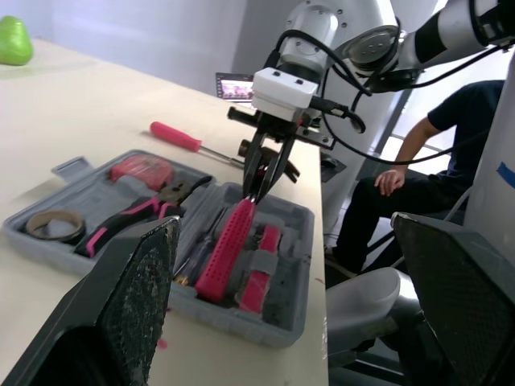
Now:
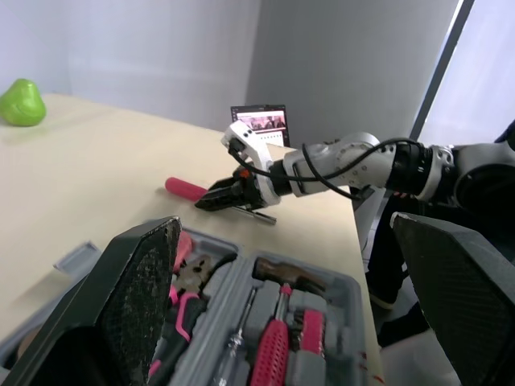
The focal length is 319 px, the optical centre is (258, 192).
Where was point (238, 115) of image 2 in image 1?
[222, 82]
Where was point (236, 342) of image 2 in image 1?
[207, 241]
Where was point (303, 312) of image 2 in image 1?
[264, 226]
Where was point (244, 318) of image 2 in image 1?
[214, 226]
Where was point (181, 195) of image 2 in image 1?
[165, 137]
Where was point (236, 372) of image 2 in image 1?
[204, 259]
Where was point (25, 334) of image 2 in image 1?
[29, 215]
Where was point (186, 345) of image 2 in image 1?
hidden
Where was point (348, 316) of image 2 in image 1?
[301, 234]
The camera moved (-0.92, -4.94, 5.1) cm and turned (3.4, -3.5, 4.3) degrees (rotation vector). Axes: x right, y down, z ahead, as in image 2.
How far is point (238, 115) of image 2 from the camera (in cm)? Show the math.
In image 1: (222, 82)
Lens distortion: small
Corrected for the turn = (222, 82) rotated by (-3.4, 3.5, -4.3) degrees = (235, 106)
Shift in y = 106 - 115 = -9 px, too small to triangulate
Depth ~ 101.4 cm
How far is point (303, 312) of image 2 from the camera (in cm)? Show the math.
In image 1: (264, 226)
Lens distortion: small
Corrected for the turn = (264, 226) rotated by (-3.4, 3.5, -4.3) degrees = (287, 244)
Shift in y = 244 - 312 = -68 px
Pixels from centre = 244 - 192 = 52 px
Depth = (focal length * move down - pixels from centre * move ahead) / shift = (319 * (-4.94) - 52 * 5.1) / (-68) = (-1575.86 - 265.2) / (-68) = -1841.06 / (-68) = 27.1 cm
